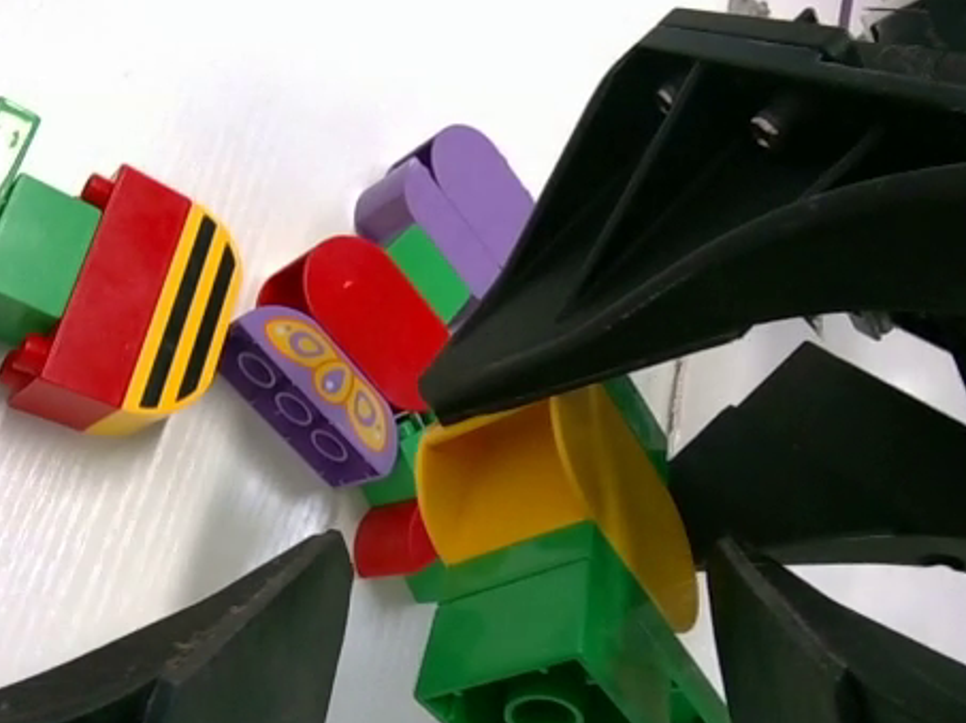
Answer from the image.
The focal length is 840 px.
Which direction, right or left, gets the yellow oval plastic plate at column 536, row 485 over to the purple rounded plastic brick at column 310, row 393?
left
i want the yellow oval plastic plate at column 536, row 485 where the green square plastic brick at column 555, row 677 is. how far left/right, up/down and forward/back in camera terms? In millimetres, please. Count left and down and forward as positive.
(-4, 31, -14)
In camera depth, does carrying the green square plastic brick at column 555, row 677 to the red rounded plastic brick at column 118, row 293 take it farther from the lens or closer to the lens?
farther
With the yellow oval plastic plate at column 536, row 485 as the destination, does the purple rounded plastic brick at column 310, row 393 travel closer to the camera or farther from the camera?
closer
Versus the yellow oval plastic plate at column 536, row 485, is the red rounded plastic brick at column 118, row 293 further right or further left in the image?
left
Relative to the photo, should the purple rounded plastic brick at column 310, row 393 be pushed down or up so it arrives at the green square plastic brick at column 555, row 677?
down
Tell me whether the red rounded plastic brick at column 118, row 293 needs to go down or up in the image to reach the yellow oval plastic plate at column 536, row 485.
down
